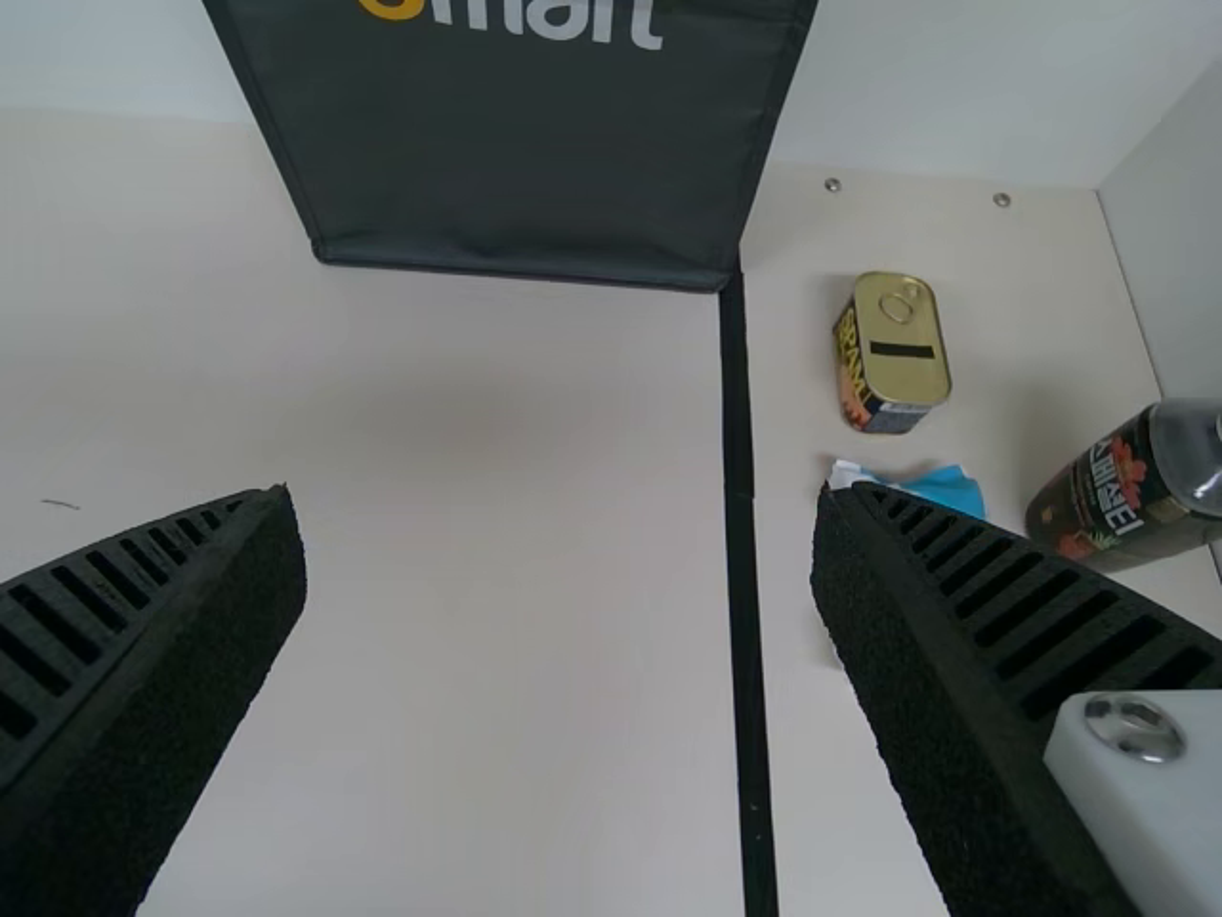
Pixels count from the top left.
(1) Would you mind estimating how wide the can at <888, 333> is in cm?
Solution: approx. 6.6 centimeters
(2) How long is the can at <888, 333>, measured along its longest visible side in cm?
Solution: approx. 10.6 centimeters
(3) Which is more close to camera, the can at <888, 333> or the dark bottle?
Solution: the dark bottle
